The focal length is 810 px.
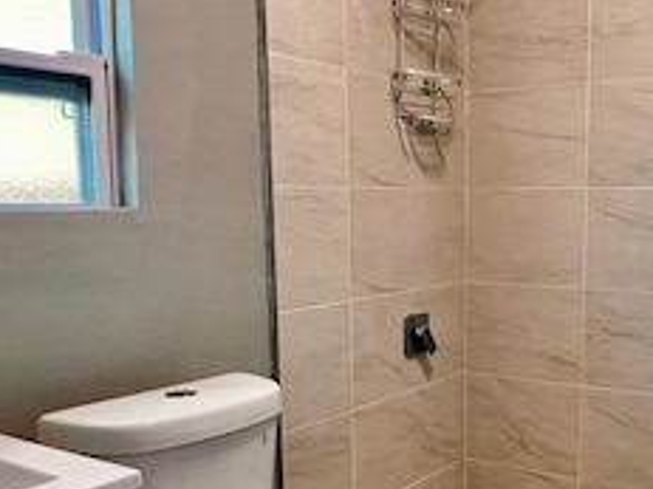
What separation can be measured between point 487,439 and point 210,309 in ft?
3.77

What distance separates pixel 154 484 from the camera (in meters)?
1.36

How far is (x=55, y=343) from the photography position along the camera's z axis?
1.53m

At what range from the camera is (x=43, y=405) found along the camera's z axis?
4.95 ft

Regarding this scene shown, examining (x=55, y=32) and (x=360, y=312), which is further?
(x=360, y=312)

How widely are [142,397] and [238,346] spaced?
360 millimetres

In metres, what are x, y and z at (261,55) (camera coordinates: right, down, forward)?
(-0.13, -0.41, 1.87)

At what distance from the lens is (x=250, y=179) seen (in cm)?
185

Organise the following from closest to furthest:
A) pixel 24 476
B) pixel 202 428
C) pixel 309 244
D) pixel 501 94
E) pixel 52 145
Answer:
pixel 24 476
pixel 202 428
pixel 52 145
pixel 309 244
pixel 501 94

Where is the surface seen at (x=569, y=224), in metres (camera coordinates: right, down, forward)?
(0.71, -0.06, 2.29)

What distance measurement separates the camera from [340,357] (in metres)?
2.06

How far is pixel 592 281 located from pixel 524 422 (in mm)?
499

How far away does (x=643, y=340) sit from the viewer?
2.17m

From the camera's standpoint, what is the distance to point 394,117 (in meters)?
2.22

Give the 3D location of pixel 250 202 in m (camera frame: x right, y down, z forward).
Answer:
(-0.16, -0.09, 1.85)

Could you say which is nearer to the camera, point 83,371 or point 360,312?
point 83,371

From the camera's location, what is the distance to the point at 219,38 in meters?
1.79

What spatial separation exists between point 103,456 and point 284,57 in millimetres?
985

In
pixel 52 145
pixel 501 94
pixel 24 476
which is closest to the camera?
pixel 24 476

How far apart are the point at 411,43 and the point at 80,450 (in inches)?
56.1

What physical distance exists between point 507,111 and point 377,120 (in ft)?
1.53

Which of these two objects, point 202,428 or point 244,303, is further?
point 244,303

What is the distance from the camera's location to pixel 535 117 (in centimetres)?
234
